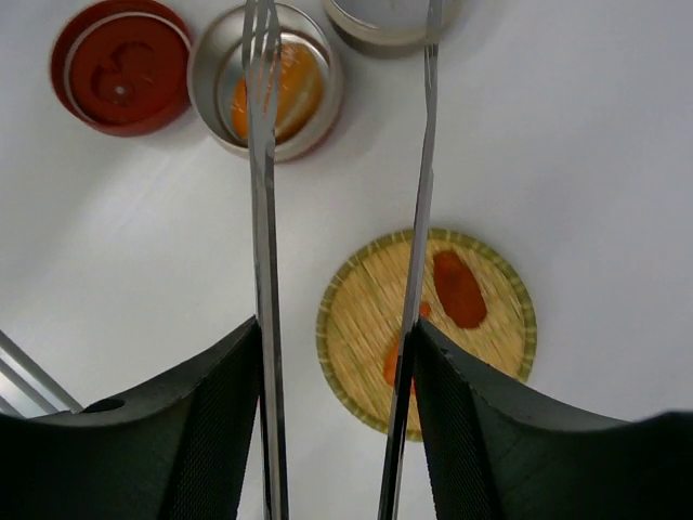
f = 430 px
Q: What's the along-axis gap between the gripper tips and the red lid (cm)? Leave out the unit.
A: 27.6
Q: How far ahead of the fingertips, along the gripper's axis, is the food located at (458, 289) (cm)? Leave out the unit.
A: 12.0
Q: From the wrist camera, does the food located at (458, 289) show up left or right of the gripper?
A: right
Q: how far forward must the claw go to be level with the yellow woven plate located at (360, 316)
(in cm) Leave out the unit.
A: 11.5
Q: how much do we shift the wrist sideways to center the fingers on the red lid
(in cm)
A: left: 18.6
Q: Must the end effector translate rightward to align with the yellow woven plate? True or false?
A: True
